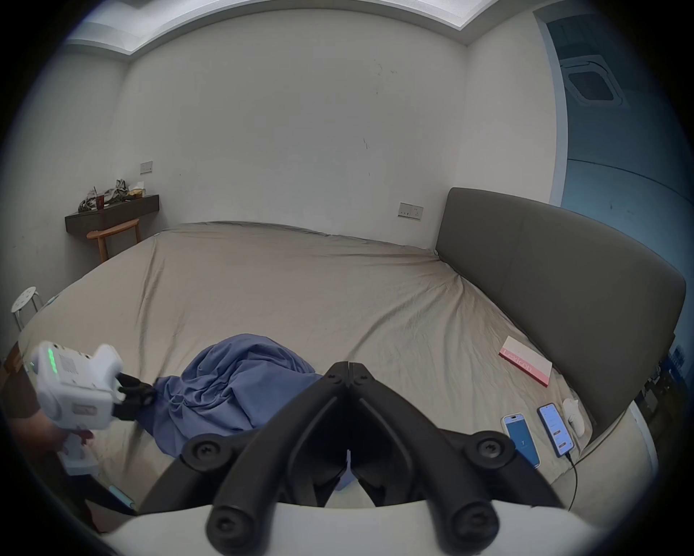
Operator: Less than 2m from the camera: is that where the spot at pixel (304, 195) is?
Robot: Yes.
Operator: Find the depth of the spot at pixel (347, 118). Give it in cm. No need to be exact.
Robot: 108cm.
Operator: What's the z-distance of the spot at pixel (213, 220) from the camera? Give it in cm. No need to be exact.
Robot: 131cm.
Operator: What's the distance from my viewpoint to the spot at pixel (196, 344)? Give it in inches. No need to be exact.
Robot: 15in.
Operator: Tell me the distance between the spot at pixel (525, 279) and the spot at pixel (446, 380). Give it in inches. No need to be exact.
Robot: 23in.
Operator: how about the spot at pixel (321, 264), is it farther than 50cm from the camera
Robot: Yes.
